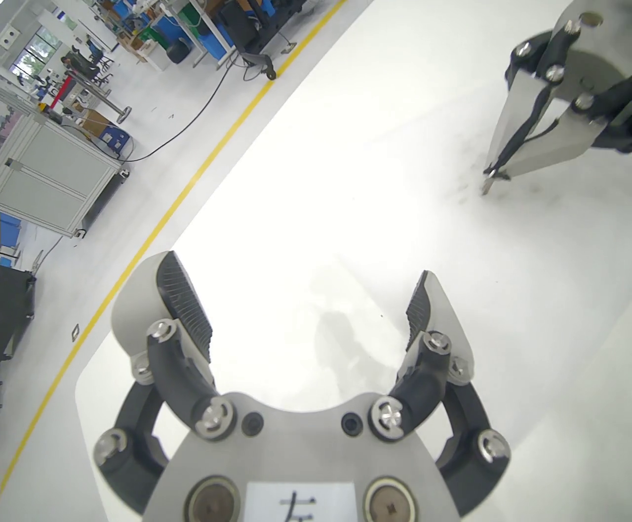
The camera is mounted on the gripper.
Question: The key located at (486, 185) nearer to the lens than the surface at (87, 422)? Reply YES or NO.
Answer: YES

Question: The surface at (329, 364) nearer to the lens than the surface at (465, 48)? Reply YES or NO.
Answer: YES

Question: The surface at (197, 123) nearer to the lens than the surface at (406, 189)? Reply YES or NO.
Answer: NO

